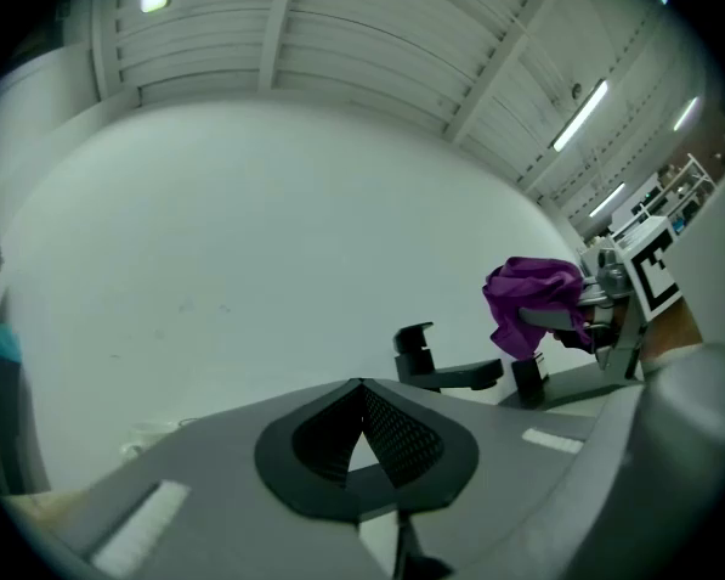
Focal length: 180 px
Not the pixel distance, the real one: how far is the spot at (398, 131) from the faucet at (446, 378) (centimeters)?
~163.6 centimeters

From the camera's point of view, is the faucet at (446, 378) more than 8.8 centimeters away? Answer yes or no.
Yes

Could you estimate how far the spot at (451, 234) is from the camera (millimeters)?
~576 millimeters

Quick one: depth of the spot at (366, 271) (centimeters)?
~37.0 centimeters

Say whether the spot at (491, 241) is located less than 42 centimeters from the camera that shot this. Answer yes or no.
No

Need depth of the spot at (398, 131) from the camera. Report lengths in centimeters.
~113.7 centimeters

